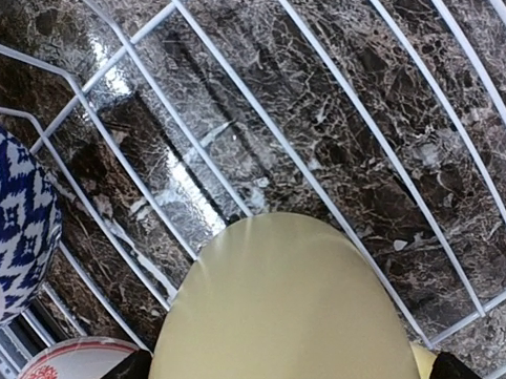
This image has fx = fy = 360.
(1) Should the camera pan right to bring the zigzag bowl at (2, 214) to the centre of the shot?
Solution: No
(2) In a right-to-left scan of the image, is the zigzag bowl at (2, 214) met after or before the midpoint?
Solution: After
